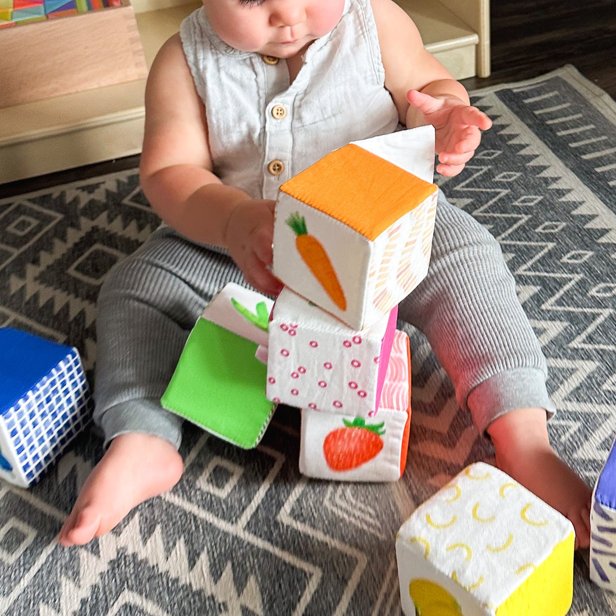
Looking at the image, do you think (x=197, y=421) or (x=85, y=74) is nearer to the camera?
(x=197, y=421)

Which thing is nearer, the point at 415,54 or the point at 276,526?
the point at 276,526

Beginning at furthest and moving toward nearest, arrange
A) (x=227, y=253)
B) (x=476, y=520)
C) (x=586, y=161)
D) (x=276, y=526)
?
(x=586, y=161), (x=227, y=253), (x=276, y=526), (x=476, y=520)

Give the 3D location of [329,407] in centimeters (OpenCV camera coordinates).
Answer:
(2, 9, 78)

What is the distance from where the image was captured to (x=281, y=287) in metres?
0.81

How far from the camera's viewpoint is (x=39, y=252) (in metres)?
1.22

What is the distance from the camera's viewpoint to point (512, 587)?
1.98 ft

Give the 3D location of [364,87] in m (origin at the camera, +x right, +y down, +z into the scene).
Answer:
(0.06, -0.24, 0.97)

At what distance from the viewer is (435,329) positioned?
91 centimetres

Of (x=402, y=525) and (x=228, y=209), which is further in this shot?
(x=228, y=209)

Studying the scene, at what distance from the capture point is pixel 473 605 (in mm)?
608

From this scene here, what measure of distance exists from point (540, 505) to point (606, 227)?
1.83 ft

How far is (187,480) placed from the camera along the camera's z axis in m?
0.86

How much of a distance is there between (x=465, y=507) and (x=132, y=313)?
0.43 m

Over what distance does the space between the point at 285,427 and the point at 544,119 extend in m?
0.73

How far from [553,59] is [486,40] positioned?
0.13 metres

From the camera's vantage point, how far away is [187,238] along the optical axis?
3.24ft

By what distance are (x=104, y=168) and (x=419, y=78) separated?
0.62 meters

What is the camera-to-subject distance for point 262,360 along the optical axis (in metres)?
0.83

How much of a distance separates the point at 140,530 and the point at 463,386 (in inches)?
12.9

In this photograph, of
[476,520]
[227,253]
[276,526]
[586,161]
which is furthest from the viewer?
[586,161]

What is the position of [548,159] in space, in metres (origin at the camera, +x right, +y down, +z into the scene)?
(0.35, -0.22, 1.26)

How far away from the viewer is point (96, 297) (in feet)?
3.68
